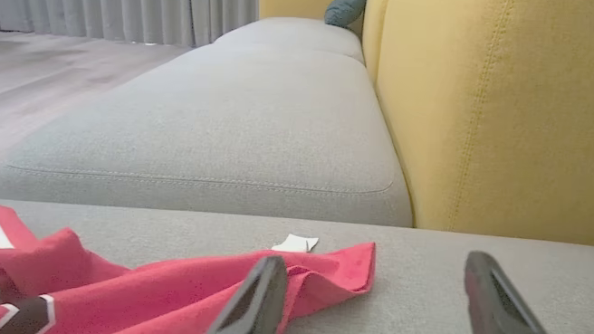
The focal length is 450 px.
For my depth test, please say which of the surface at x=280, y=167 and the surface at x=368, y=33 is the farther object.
the surface at x=368, y=33
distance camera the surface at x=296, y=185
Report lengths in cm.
about 58.8 cm
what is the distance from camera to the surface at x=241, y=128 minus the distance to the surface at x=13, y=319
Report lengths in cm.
about 45.9 cm
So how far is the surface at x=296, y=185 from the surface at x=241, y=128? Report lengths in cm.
about 14.8 cm
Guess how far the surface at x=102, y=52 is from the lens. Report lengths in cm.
about 336.1 cm
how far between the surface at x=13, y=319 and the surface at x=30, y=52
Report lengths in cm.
about 337.1 cm
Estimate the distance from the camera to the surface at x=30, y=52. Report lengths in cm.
about 314.8 cm
